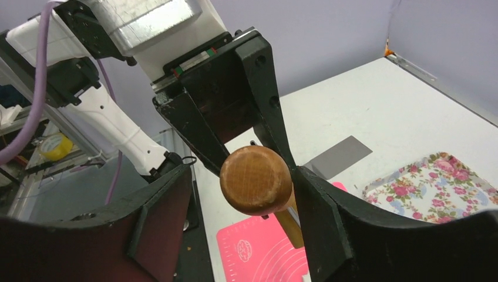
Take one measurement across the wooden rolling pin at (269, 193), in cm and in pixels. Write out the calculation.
Real size: about 2.3 cm
Endpoints: (256, 215), (287, 167)
Apparent size = sqrt((287 - 256)^2 + (215 - 167)^2) = 57 px
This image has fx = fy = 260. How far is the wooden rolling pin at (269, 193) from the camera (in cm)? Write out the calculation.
Distance from the camera = focal length * real size / apparent size = 260 * 2.3 / 57 = 10.5 cm
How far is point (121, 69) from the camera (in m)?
0.68
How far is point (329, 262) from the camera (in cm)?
8.8
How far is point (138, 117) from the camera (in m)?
0.80
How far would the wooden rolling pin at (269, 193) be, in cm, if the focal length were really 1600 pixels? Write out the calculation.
Distance from the camera = focal length * real size / apparent size = 1600 * 2.3 / 57 = 64.6 cm
